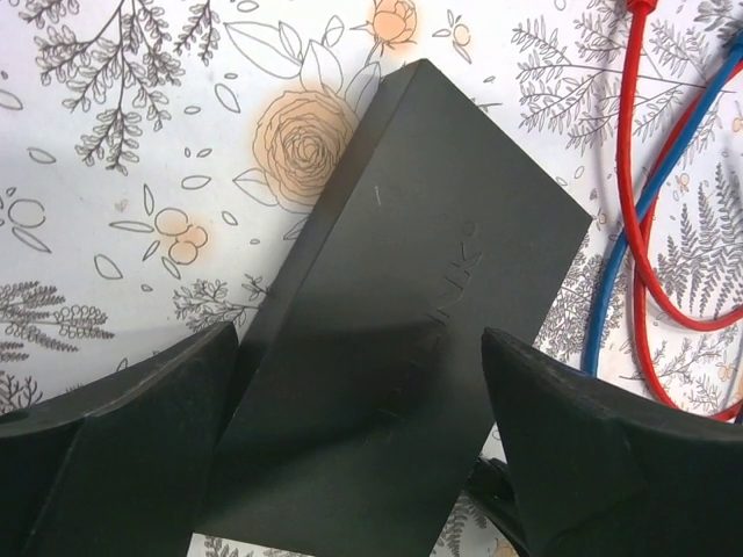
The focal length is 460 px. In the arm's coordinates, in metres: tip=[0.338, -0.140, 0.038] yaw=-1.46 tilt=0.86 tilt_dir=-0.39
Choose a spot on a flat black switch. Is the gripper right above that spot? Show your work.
Flat black switch: pixel (406, 290)
Spot straight below the gripper: (358, 337)
Gap right in the picture ≈ 0.015 m
Gap up in the picture ≈ 0.015 m
Picture right, in the arm's axes = (cos(yaw), sin(yaw)) = (cos(-1.46), sin(-1.46)) = (0.111, -0.994)
Picture up, in the arm's axes = (-sin(yaw), cos(yaw)) = (0.994, 0.111)
Move = gap right × picture right + gap up × picture up = 0.015 × (0.111, -0.994) + 0.015 × (0.994, 0.111) = (0.017, -0.013) m
Goal = tip + move = (0.338, -0.140) + (0.017, -0.013) = (0.355, -0.153) m
Length of the move = √(0.017² + (-0.013)²) = 0.021 m
Lined up (within 0.02 m)? 0.021 ≥ 0.02, so no
